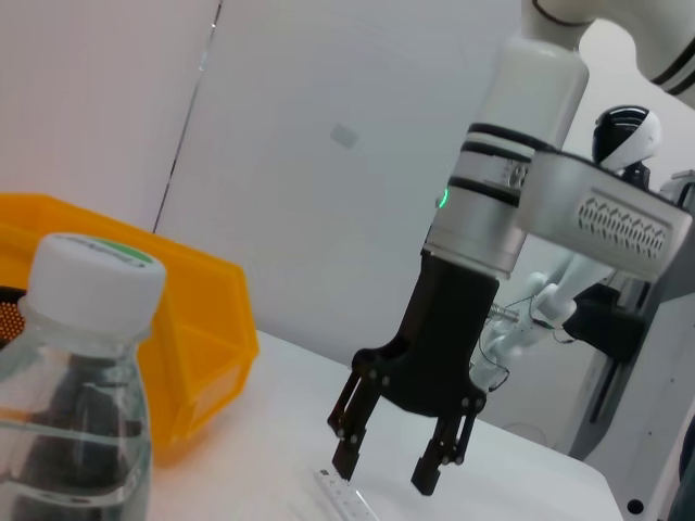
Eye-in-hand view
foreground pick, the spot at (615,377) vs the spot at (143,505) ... the spot at (143,505)
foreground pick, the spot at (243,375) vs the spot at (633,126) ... the spot at (243,375)
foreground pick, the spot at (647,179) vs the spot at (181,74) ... the spot at (181,74)
